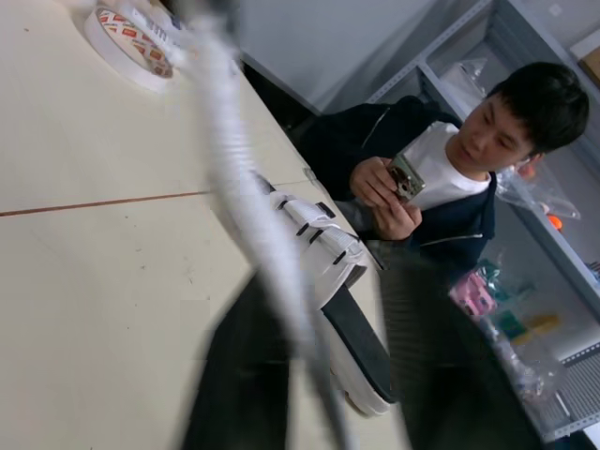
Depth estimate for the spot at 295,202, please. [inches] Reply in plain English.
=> Around 13.0 inches.
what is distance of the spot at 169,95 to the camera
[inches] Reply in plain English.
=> It's about 15.9 inches away.
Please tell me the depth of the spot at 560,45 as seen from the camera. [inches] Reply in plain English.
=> About 47.0 inches.
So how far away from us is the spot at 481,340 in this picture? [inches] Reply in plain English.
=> 2.8 inches from the camera.
